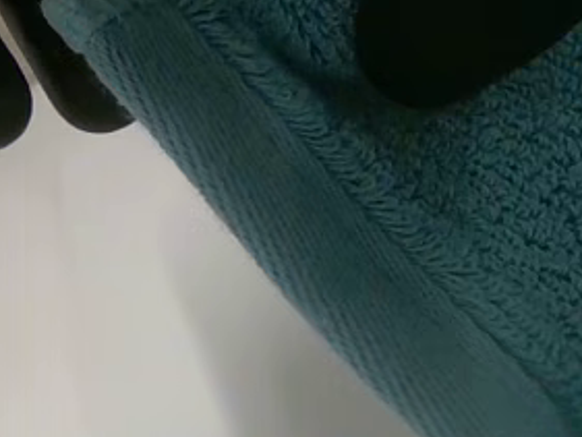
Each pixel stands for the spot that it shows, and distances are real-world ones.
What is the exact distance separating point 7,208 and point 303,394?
32.1cm

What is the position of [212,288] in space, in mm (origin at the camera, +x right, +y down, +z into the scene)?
(-30, 26, 303)

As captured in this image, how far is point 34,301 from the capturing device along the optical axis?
15.68 inches

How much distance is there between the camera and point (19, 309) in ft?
1.323

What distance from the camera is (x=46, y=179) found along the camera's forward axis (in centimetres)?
48.0

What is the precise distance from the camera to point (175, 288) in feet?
1.050

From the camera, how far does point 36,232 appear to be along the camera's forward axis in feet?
1.456

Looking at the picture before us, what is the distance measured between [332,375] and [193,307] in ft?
0.267

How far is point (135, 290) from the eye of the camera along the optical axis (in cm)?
33.8

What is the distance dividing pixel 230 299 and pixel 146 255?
72 millimetres

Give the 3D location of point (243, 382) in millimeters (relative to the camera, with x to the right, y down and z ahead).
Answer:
(-16, 51, 262)

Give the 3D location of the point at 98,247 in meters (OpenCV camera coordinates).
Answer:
(-0.092, 0.014, 0.383)

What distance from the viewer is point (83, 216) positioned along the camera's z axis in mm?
414

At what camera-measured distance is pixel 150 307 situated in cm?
32.3

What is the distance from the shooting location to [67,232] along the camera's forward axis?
0.416 m
